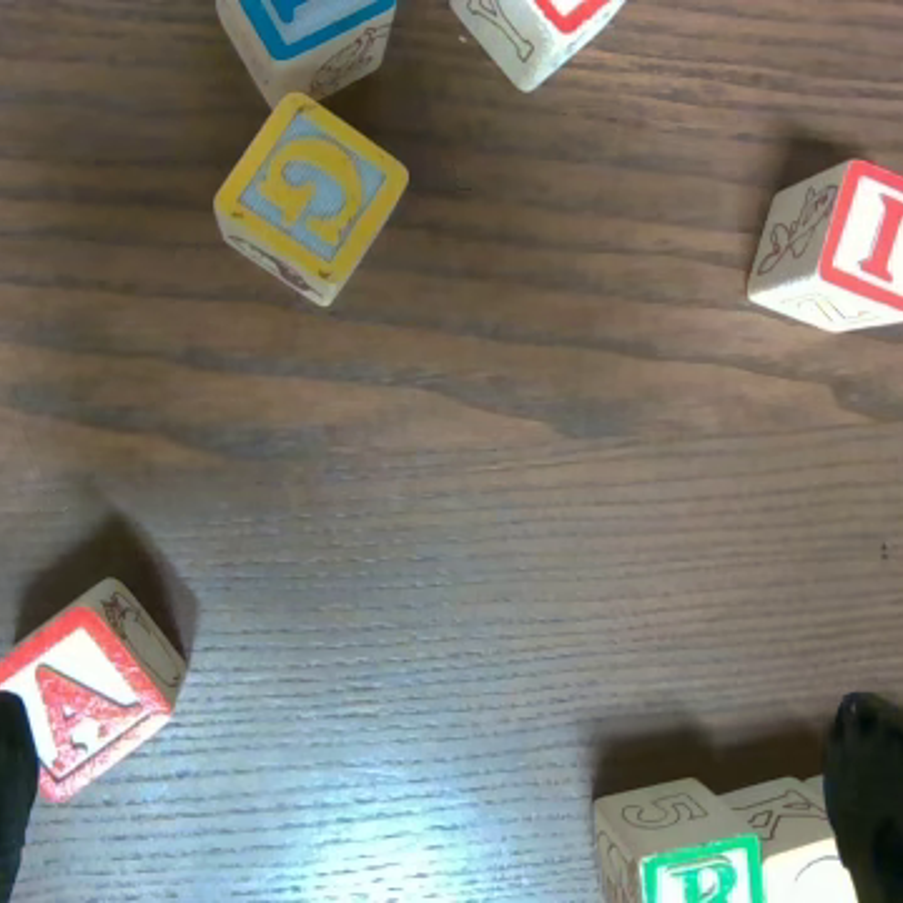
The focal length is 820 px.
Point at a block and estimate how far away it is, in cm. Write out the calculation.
Pixel: (79, 691)
Edge pixels: (38, 630), (130, 752)
Size in the image = √((130 − 38)² + (752 − 630)²) = 153 px
True size ≈ 3.1 cm
Distance from the camera = focal length × true size / size in the image = 820 × 3.1 / 153 = 16.6 cm
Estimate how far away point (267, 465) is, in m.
0.20
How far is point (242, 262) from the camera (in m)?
0.19
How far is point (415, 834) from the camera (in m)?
0.21
